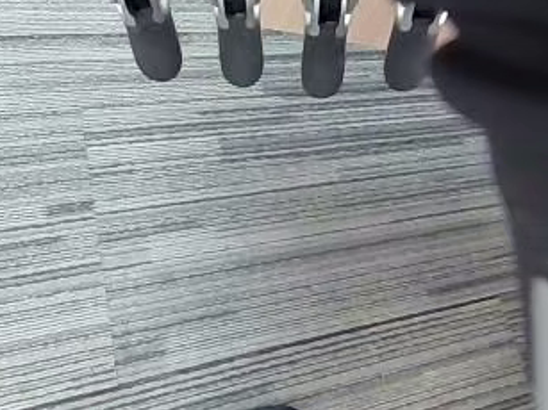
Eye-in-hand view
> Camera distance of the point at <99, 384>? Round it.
~19 inches
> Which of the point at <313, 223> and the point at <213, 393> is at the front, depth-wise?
the point at <213, 393>
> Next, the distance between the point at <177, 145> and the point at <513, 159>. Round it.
~20 inches
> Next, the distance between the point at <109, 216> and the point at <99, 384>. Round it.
~6 inches
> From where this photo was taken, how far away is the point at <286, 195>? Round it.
~23 inches
